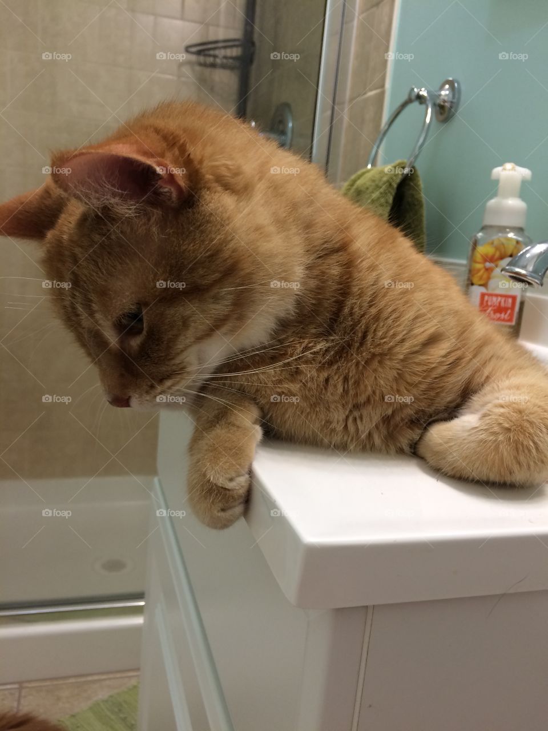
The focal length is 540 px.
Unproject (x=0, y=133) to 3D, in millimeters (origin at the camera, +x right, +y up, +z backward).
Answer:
(-787, 669, -1565)

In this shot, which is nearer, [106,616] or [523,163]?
[523,163]

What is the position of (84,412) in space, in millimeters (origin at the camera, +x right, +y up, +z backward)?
(-616, -153, -1765)

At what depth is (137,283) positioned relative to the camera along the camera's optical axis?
1.86ft

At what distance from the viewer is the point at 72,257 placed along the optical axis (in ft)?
2.04

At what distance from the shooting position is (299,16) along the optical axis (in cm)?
144

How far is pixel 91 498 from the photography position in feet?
5.57

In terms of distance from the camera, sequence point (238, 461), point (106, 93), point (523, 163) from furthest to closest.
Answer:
point (106, 93) > point (523, 163) > point (238, 461)

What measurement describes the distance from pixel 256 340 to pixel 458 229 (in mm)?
602

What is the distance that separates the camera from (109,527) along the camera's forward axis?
164cm

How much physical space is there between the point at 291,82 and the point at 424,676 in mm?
1484

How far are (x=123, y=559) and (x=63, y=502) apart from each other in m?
0.32

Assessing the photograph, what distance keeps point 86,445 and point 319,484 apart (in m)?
1.48

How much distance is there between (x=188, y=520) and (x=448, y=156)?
818 millimetres

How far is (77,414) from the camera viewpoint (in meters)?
1.76

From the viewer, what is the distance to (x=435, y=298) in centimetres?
56

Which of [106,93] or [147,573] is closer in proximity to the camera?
[147,573]

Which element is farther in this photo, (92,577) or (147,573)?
(92,577)

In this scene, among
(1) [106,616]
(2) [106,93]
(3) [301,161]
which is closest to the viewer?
(3) [301,161]

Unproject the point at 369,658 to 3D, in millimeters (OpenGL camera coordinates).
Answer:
(59, -181, -335)

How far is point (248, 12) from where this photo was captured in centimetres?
162

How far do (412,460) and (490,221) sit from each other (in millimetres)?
481

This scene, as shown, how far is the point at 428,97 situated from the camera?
3.31ft
